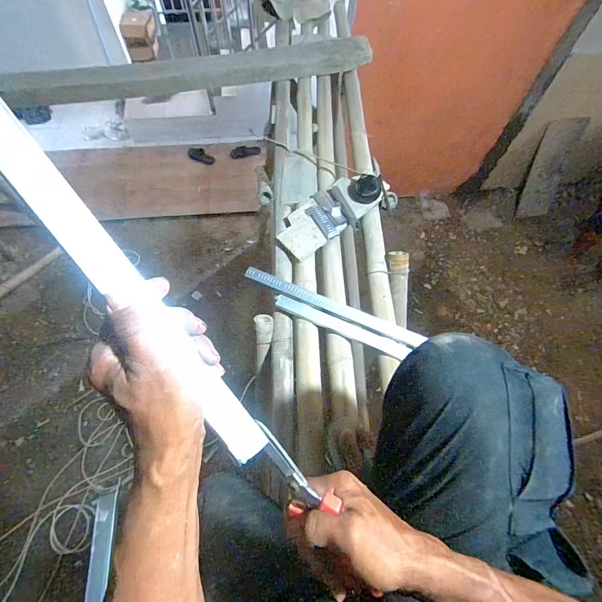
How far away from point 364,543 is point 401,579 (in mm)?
40

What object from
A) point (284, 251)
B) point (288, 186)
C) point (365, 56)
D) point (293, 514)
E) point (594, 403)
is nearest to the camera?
point (293, 514)

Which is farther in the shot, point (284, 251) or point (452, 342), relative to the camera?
point (284, 251)

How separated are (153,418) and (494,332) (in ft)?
8.984

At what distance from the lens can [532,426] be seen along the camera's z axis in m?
0.309

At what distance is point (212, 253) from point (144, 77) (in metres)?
1.555

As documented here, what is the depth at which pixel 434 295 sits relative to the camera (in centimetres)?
265.2

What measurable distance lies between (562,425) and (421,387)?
0.138m

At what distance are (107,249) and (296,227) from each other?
0.667 meters

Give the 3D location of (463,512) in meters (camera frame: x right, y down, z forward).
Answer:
(0.157, 0.205, 0.319)

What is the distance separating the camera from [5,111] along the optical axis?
0.715ft

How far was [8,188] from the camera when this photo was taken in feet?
7.053

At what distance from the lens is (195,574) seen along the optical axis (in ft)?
0.804

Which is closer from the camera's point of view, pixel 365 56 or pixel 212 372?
pixel 212 372

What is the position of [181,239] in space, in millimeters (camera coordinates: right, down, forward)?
(-1003, -517, 2760)

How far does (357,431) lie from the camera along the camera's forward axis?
26.25 inches

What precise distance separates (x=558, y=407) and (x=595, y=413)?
93.82 inches

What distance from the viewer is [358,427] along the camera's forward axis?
2.199ft

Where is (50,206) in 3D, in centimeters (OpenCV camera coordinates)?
(-16.9, -6.4, 22.3)

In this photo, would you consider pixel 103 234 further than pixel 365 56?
No

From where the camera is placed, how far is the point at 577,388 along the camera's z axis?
2125 mm

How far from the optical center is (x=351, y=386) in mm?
703

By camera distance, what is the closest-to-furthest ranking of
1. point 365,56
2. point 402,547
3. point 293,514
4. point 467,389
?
point 402,547 < point 293,514 < point 467,389 < point 365,56
